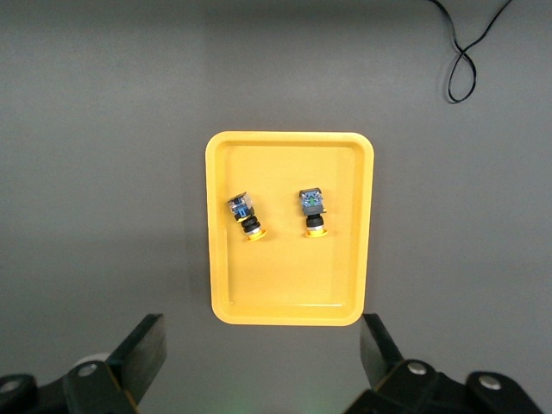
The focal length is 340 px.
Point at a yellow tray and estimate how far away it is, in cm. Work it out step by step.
Position in the image: (286, 278)
Endpoints: (287, 324), (290, 132)
Span in pixels = sqrt((290 - 287)^2 + (324 - 132)^2) = 192 px
Real span: about 33.7 cm
Distance = focal length * real span / span in pixels = 340 * 33.7 / 192 = 59.7 cm
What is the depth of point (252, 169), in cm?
55.8
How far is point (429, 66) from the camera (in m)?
0.518
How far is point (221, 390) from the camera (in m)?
0.655
